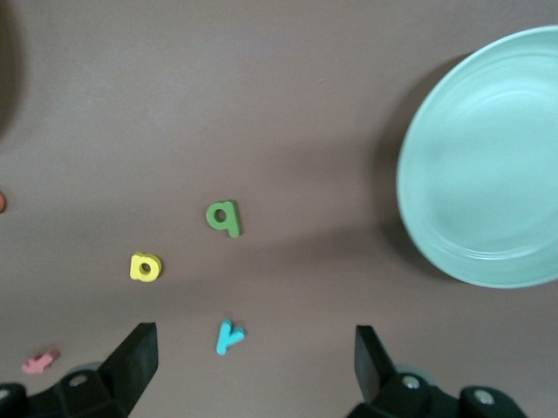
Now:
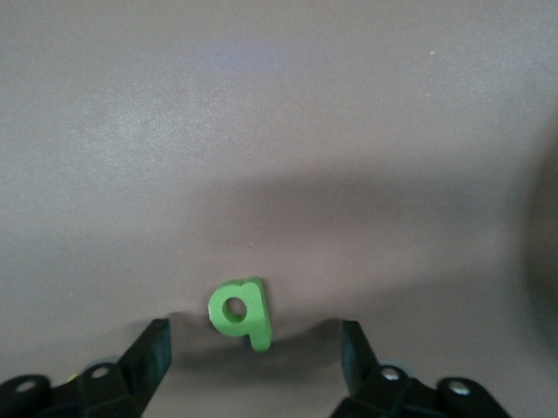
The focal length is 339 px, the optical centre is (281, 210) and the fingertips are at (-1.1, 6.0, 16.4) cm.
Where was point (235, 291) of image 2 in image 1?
[220, 206]
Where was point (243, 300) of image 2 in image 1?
[224, 211]
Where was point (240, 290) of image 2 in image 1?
[222, 205]
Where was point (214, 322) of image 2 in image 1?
[209, 222]
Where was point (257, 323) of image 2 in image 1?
[232, 222]
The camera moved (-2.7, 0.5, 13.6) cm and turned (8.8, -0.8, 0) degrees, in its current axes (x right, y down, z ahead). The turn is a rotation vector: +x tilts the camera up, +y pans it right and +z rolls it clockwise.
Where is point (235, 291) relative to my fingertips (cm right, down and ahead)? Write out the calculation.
In image 1: (220, 206)
Lens distortion: small
With the camera's turn undone = (220, 206) rotated by (-8.8, 0.8, 0) degrees = (224, 258)
Parallax in y = 258 - 291 = -33 px
Pixels from centre = 258 - 210 = 48 px
Depth = (focal length * move down - pixels from centre * move ahead) / parallax = (339 * 0.5 - 48 * 13.6) / (-33) = (169.5 - 652.8) / (-33) = -483.3 / (-33) = 14.6 cm
Right of the camera = (x - centre x) * depth / focal length = (235 - 281) * 14.6 / 339 = -2.0 cm
Down from the camera = (y - centre y) * depth / focal length = (291 - 210) * 14.6 / 339 = 3.5 cm
Offset = (right, down, depth) - fingertips = (-2.0, 3.5, 14.6) - (-1.1, 6.0, 16.4) = (-0.9, -2.5, -1.8) cm
Between the fingers? no
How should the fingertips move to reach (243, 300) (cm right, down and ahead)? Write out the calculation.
In image 1: (224, 211)
Lens distortion: small
With the camera's turn undone = (224, 211) rotated by (-8.8, 0.8, 0) degrees = (228, 263)
Parallax in y = 263 - 300 = -37 px
Pixels from centre = 263 - 210 = 53 px
Depth = (focal length * move down - pixels from centre * move ahead) / parallax = (339 * 0.5 - 53 * 13.6) / (-37) = (169.5 - 720.8) / (-37) = -551.3 / (-37) = 14.9 cm
Right of the camera = (x - centre x) * depth / focal length = (243 - 281) * 14.9 / 339 = -1.7 cm
Down from the camera = (y - centre y) * depth / focal length = (300 - 210) * 14.9 / 339 = 4.0 cm
Offset = (right, down, depth) - fingertips = (-1.7, 4.0, 14.9) - (-1.1, 6.0, 16.4) = (-0.6, -2.0, -1.5) cm
Between the fingers? no
